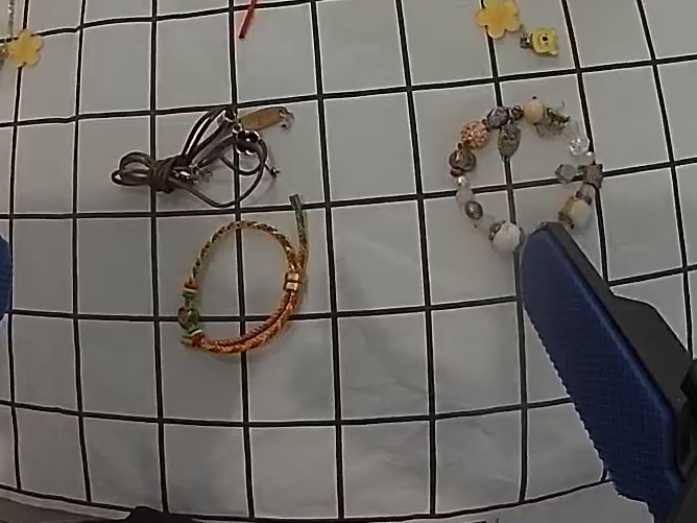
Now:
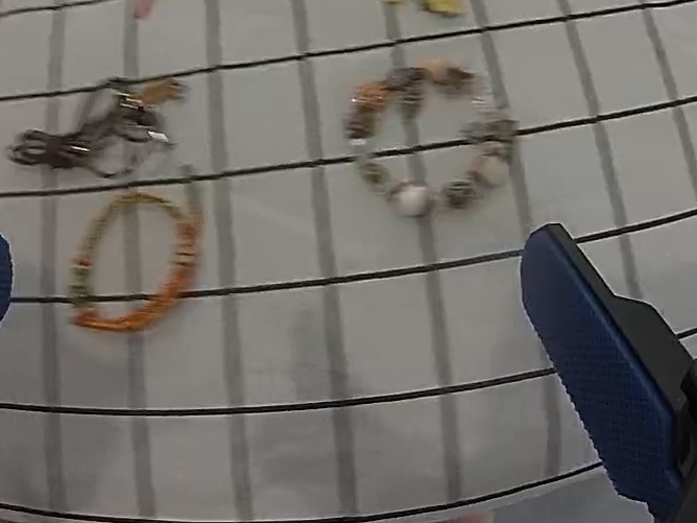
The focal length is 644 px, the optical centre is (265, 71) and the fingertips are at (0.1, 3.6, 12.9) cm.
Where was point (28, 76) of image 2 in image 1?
[122, 92]
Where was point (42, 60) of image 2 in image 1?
[136, 76]
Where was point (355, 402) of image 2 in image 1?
[439, 417]
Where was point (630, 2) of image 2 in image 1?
out of view
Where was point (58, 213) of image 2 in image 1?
[161, 235]
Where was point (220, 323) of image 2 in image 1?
[321, 345]
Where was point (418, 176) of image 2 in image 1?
[514, 214]
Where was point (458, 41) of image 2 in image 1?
[554, 81]
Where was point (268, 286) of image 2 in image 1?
[368, 312]
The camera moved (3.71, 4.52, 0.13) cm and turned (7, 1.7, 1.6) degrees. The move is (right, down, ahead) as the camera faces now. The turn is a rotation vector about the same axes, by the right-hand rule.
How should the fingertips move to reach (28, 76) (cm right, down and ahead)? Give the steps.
In image 1: (122, 92)
Lens distortion: small
Corrected for the turn = (122, 92) rotated by (-7, -1.7, -1.6) degrees = (102, 176)
Disparity in y = 176 - 76 = 100 px
Pixels from centre = 176 - 71 = 105 px
Depth = (focal length · move down - pixels from centre · move ahead) / disparity = (644 · 4.52 - 105 · 0.13) / 100 = (2910.88 - 13.65) / 100 = 2897.23 / 100 = 29.0 cm
Right of the camera ≈ -11.2 cm
Down from the camera ≈ 0.2 cm
From the fingertips = (right, down, depth) - fingertips = (-11.2, 0.2, 29.0) - (0.1, 3.6, 12.9) = (-11.3, -3.4, 16.1) cm
Between the fingers? no
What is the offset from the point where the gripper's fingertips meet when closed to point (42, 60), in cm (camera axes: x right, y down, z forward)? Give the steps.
In image 1: (136, 76)
Lens distortion: small
Corrected for the turn = (136, 76) rotated by (-7, -1.7, -1.6) degrees = (116, 159)
Disparity in y = 159 - 60 = 99 px
Pixels from centre = 159 - 71 = 88 px
Depth = (focal length · move down - pixels from centre · move ahead) / disparity = (644 · 4.52 - 88 · 0.13) / 99 = (2910.88 - 11.44) / 99 = 2899.44 / 99 = 29.3 cm
Right of the camera ≈ -10.6 cm
Down from the camera ≈ -0.5 cm
From the fingertips = (right, down, depth) - fingertips = (-10.6, -0.5, 29.3) - (0.1, 3.6, 12.9) = (-10.7, -4.1, 16.4) cm
Between the fingers? no
